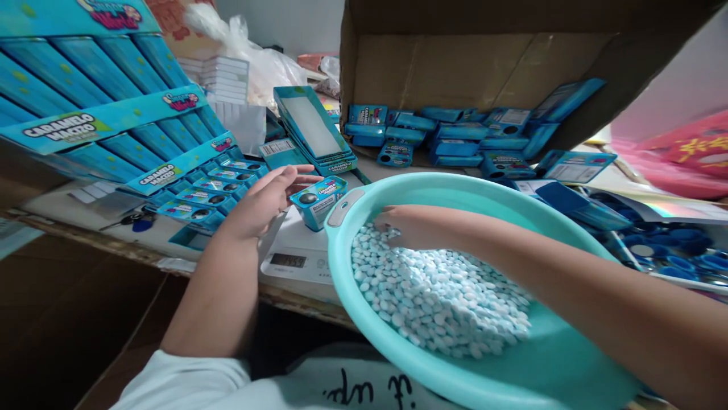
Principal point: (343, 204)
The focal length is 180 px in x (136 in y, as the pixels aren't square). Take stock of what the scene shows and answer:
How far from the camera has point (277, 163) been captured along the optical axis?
410 millimetres

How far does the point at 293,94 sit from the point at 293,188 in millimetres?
321

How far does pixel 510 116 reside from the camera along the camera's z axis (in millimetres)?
401

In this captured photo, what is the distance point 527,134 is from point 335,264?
55.8 centimetres

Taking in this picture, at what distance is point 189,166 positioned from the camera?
31.3 cm

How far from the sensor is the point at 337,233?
0.212 m

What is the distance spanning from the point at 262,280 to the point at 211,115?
1.271ft

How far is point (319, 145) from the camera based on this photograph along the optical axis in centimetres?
42.6

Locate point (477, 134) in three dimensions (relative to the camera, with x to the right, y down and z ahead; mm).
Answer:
(289, -202, 384)

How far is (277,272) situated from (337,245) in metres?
0.133

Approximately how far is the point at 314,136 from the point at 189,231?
0.359 metres

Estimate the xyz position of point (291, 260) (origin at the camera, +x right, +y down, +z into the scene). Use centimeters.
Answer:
(-8.3, 11.6, 28.1)

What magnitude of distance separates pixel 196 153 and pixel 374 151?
15.32 inches

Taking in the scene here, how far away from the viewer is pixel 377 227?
296mm

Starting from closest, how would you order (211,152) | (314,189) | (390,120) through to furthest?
(314,189), (211,152), (390,120)

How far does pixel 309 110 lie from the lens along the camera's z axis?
421 millimetres

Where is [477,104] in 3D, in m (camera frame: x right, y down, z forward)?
(0.343, -0.343, 0.458)

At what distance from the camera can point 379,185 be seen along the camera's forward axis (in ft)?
0.857

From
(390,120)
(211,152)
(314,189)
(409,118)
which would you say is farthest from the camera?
(390,120)

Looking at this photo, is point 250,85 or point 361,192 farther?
point 250,85

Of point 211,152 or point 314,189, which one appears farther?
point 211,152

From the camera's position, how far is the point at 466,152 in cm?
40.1

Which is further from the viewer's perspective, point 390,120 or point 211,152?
point 390,120
